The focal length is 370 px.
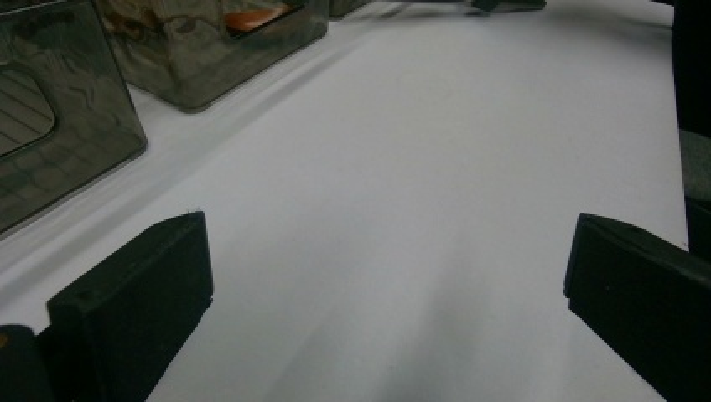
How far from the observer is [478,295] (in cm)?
15.2

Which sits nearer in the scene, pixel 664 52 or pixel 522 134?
pixel 522 134

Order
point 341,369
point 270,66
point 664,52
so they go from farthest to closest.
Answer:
point 664,52, point 270,66, point 341,369

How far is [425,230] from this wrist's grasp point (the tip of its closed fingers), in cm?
6.5

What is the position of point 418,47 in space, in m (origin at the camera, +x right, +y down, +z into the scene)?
(0.052, -0.129, 0.303)

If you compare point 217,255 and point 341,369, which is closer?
point 341,369

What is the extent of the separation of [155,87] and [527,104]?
24.5cm

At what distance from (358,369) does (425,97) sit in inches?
7.34

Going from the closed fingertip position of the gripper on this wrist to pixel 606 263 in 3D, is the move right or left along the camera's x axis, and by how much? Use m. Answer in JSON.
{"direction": "right", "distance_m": 0.044}

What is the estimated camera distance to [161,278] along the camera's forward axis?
0.220 feet

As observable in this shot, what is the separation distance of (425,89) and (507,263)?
14.5 centimetres

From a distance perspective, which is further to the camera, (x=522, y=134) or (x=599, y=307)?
(x=522, y=134)

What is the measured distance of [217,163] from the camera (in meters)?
0.192

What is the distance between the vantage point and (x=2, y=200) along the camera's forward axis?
0.143 metres

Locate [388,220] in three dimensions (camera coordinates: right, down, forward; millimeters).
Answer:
(16, 9, 176)

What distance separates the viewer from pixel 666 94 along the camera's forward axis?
0.284 meters

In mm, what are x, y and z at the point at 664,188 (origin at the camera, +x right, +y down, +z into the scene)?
(179, -8, 209)

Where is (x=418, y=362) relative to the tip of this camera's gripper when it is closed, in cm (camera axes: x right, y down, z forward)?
(1.3, 5.1, 1.8)

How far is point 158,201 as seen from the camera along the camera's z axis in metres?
0.171

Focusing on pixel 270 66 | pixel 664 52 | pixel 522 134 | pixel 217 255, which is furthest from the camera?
pixel 664 52

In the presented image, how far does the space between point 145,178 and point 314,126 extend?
95 mm

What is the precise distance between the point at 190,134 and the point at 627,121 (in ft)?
0.951

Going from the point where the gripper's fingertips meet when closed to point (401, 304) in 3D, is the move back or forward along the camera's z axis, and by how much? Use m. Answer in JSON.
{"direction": "forward", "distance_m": 0.033}

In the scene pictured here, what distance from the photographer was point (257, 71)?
0.244 m

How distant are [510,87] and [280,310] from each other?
233mm

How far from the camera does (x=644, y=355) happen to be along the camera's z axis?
7.1 cm

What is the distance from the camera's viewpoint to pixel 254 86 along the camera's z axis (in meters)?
0.243
